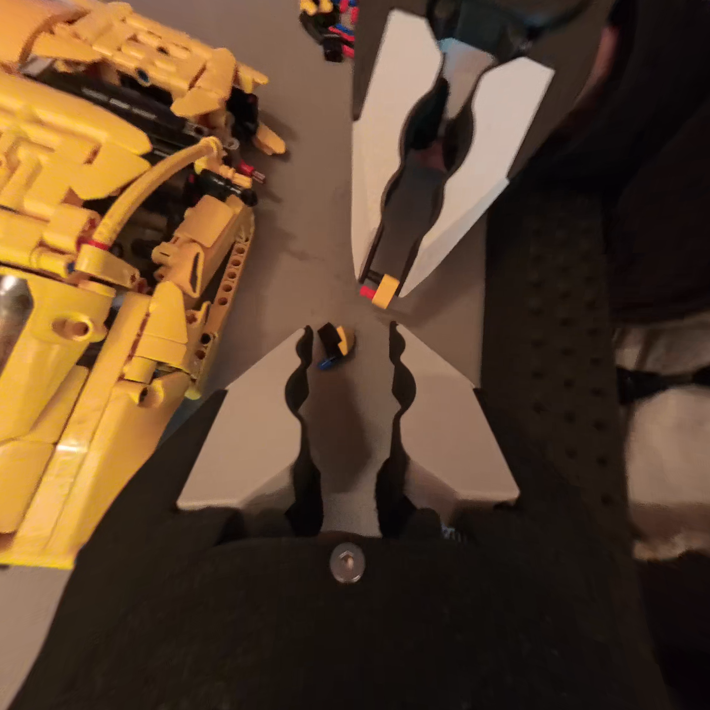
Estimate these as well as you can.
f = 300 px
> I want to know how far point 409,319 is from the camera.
Looks like 193 millimetres.
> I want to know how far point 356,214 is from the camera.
Looks like 133 millimetres.
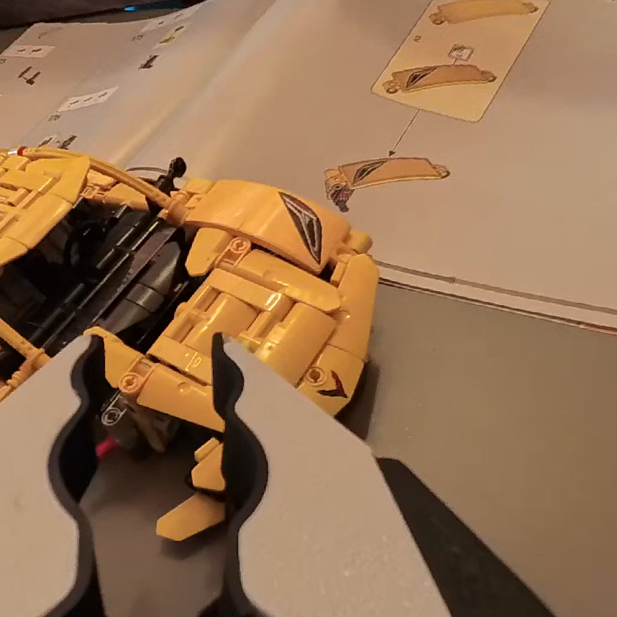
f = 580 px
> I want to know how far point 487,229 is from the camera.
Looks like 256 millimetres.
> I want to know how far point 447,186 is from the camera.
Looks like 275 millimetres.
